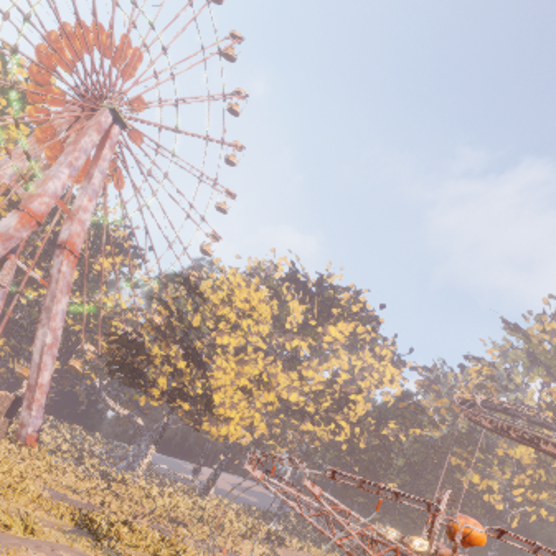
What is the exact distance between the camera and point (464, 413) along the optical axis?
40408 mm

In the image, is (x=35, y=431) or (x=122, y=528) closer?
(x=122, y=528)

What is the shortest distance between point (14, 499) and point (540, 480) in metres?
54.8

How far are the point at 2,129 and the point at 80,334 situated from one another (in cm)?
2598

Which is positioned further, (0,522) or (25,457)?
(25,457)

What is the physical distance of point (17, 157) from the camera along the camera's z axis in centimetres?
4475

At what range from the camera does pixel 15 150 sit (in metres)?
45.1

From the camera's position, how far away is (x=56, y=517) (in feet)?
63.3

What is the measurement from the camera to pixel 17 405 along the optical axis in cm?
4354

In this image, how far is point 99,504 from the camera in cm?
3319

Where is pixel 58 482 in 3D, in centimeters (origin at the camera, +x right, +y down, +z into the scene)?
(-1373, 1318, 3274)

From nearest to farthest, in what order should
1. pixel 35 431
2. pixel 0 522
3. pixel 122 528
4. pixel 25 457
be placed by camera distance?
1. pixel 0 522
2. pixel 122 528
3. pixel 25 457
4. pixel 35 431

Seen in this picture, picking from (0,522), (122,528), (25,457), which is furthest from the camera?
(25,457)

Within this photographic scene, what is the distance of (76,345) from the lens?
68.4m

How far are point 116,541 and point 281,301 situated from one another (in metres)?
39.2

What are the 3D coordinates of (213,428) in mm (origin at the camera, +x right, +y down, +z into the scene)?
(-5117, 12590, 42129)

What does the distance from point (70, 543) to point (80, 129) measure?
39.2 meters

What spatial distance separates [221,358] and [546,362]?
4761 cm

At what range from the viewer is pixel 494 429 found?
1430 inches

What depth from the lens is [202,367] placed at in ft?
122

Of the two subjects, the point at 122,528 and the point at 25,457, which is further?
the point at 25,457

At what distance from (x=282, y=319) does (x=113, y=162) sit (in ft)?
71.7

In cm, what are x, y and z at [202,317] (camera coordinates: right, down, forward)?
(-570, 354, 4172)
